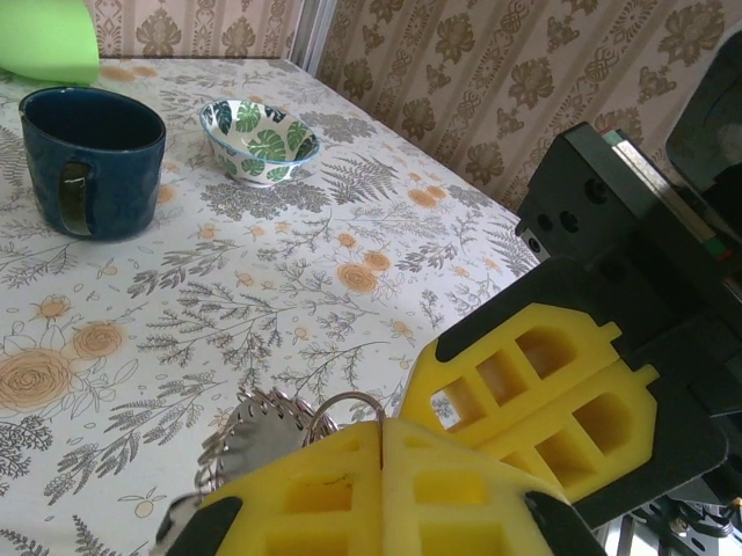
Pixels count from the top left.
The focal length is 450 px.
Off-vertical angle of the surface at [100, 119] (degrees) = 18
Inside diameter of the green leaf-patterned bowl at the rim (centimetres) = 11
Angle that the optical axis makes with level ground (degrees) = 38
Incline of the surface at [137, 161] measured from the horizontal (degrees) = 87
